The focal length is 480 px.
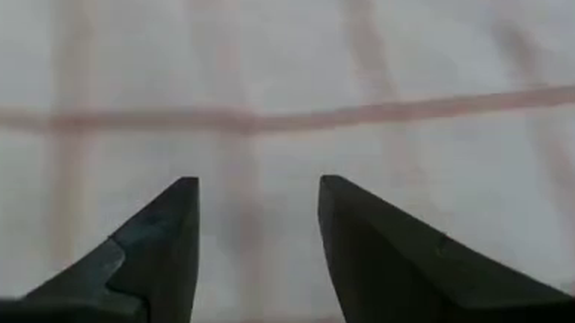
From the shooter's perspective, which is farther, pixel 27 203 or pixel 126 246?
pixel 27 203

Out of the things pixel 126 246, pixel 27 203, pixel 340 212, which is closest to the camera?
pixel 126 246

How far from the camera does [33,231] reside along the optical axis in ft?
0.454

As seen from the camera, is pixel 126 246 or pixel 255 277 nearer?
pixel 126 246

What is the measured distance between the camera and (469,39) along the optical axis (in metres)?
0.182

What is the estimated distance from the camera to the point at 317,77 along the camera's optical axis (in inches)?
6.59

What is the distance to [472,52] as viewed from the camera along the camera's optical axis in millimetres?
181

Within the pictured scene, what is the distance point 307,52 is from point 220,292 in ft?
0.279

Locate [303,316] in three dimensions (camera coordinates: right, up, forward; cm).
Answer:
(0.4, -4.6, 15.0)

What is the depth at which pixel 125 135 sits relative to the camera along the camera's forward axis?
150 millimetres

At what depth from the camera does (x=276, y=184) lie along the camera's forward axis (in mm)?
157

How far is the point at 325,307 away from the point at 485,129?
0.082m

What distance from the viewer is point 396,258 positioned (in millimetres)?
75

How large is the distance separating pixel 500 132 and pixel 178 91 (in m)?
0.111

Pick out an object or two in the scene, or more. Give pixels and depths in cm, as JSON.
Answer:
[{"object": "cloth", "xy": [260, 212], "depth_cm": 15.4}]

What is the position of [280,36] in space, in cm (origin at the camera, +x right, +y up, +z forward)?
(-0.3, 4.4, 16.8)

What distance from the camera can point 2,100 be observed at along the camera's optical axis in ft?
0.471

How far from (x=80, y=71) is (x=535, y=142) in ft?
0.516
